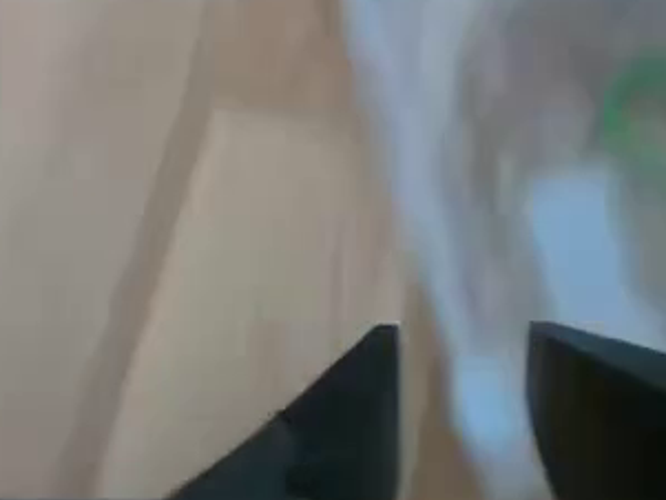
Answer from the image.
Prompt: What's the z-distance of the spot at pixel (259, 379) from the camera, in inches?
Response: Roughly 5.6 inches.

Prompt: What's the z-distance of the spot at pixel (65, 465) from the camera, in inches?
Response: Roughly 5.2 inches.

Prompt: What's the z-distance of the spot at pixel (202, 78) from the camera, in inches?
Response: Roughly 6.6 inches.

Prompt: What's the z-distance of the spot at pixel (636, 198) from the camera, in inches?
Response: Roughly 6.6 inches.

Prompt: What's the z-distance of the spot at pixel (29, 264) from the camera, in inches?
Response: Roughly 5.8 inches.

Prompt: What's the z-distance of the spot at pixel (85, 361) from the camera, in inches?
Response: Roughly 5.5 inches.

